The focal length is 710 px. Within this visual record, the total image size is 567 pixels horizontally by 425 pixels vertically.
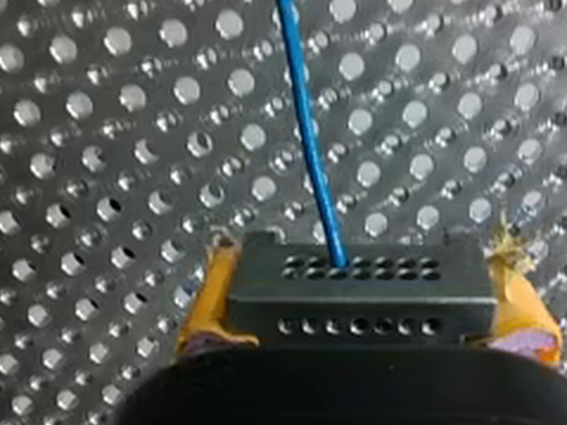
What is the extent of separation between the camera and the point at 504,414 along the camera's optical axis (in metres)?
0.075

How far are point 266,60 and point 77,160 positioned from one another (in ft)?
0.269

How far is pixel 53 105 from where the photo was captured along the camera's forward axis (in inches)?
10.73

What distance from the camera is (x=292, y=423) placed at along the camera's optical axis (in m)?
0.075

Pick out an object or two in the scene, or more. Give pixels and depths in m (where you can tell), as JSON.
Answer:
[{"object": "black connector", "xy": [352, 278], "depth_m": 0.119}, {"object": "blue cable", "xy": [302, 117]}, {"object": "perforated bench", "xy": [36, 117], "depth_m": 0.277}]

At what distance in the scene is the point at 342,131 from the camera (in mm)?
261

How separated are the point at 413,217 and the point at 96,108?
0.408 ft

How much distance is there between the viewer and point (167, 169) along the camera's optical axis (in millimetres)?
275

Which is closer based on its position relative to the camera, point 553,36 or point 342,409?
point 342,409

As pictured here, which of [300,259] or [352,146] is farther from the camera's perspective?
[352,146]

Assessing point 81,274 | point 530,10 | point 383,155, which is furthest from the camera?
point 81,274

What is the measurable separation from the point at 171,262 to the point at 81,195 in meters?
0.042

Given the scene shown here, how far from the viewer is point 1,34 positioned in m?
0.267

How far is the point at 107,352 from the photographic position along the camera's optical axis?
12.01 inches

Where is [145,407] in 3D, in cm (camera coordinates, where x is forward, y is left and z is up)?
(8.1, 1.5, -2.2)

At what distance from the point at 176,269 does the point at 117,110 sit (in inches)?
2.55

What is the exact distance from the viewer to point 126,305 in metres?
0.295

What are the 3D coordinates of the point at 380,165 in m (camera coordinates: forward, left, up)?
(0.263, -0.036, 0.018)
